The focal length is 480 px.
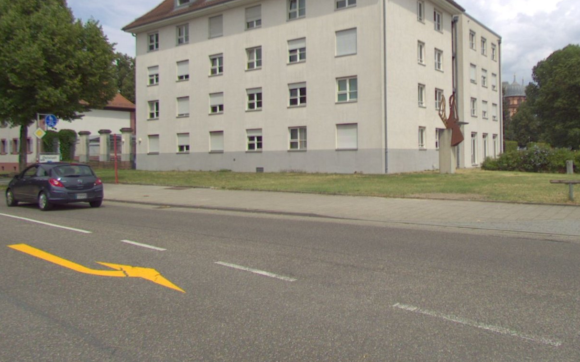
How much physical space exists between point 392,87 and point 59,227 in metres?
19.9

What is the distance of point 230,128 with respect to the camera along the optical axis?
3364 centimetres

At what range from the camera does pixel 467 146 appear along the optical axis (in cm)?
3624

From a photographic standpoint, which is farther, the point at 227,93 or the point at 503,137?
the point at 503,137

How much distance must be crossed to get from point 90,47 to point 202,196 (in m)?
11.3

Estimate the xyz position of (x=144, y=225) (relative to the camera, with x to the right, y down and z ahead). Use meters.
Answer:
(-3.31, 0.98, 11.57)

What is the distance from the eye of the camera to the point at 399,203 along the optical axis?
46.9 ft

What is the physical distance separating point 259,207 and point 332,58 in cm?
1551

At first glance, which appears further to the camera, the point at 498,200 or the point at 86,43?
the point at 86,43

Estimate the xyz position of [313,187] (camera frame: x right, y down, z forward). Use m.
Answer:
(0.99, 0.26, 19.48)

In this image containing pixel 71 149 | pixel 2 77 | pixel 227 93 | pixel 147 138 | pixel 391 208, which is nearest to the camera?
pixel 391 208

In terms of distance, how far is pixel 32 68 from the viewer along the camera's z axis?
73.7ft

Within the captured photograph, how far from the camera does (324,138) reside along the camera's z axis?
93.1ft

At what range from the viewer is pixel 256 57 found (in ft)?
106

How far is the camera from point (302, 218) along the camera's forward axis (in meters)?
12.1

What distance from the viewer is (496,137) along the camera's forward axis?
139ft

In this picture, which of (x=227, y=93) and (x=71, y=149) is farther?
(x=71, y=149)

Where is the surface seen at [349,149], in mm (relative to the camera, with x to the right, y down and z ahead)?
(3488, -1763, 27366)

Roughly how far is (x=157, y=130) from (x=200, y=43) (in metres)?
7.94

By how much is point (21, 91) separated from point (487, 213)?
23.3 m

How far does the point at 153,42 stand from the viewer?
39.3 metres

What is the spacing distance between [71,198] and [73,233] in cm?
459

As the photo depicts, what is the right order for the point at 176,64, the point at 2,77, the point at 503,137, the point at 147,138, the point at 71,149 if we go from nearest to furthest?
the point at 2,77
the point at 176,64
the point at 147,138
the point at 503,137
the point at 71,149
